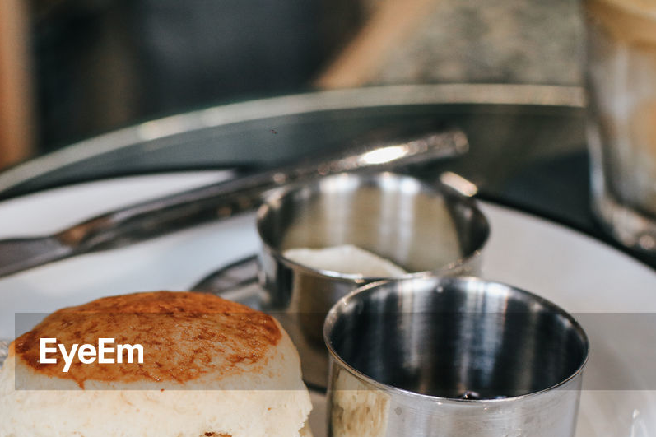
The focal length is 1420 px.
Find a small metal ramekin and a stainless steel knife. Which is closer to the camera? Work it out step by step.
Small metal ramekin: at (452, 398), depth ≈ 28.3 cm
Stainless steel knife: at (30, 248), depth ≈ 35.8 cm
Comparison: 28.3 < 35.8
Answer: small metal ramekin
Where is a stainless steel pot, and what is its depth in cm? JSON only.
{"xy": [363, 225], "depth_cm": 37.8}
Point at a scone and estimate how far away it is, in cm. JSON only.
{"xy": [155, 425], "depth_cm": 28.1}
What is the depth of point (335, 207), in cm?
37.7
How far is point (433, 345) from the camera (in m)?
0.329
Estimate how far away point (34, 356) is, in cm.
29.6
